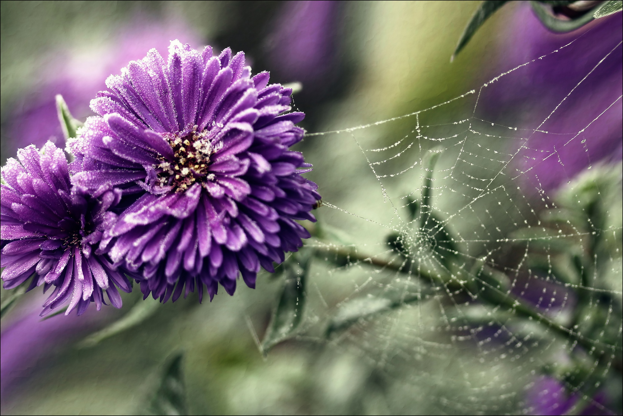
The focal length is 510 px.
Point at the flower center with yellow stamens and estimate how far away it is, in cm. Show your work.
Pixel: (187, 160)
Edges: (169, 185), (207, 131)
Size in the image = sqrt((207 - 169)^2 + (185 - 131)^2) = 66 px
Physical size ≈ 1.0 cm
Depth = focal length * physical size / size in the image = 510 * 1.0 / 66 = 7.7 cm
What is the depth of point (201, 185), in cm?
7.5
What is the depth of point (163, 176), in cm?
7.7
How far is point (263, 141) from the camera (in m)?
0.072
